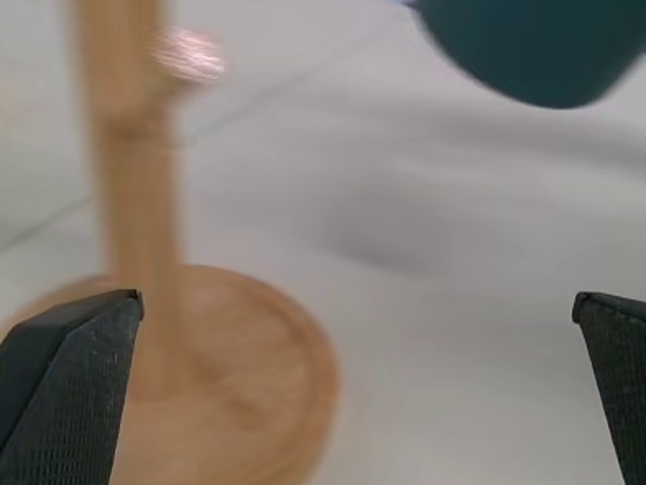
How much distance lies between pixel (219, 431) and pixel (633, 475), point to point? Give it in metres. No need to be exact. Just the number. 0.15
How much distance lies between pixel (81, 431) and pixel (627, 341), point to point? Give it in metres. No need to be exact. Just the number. 0.07
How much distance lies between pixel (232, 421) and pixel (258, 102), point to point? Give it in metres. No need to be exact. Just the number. 0.29
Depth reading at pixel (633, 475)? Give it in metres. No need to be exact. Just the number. 0.08
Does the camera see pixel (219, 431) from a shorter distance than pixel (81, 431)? No
